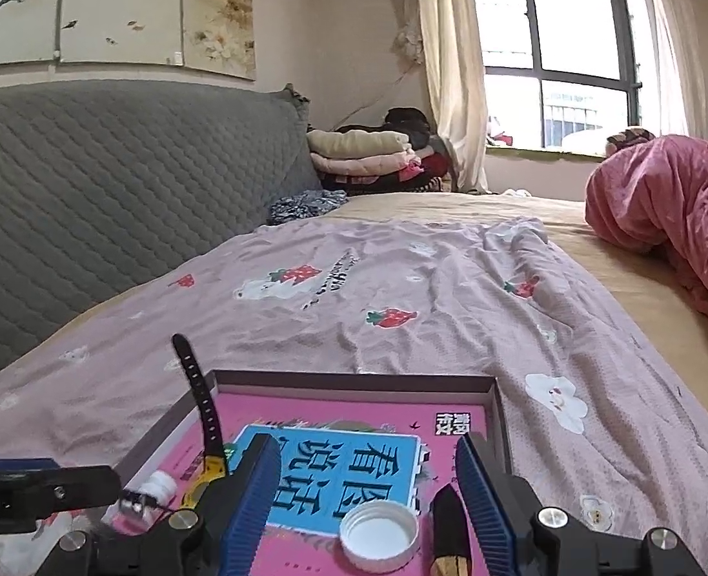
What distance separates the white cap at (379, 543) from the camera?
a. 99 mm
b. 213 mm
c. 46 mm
b.
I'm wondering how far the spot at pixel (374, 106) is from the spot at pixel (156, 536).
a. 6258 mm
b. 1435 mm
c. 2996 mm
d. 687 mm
c.
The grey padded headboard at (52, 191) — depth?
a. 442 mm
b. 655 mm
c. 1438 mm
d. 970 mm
b.
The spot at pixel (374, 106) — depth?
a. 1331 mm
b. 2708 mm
b.
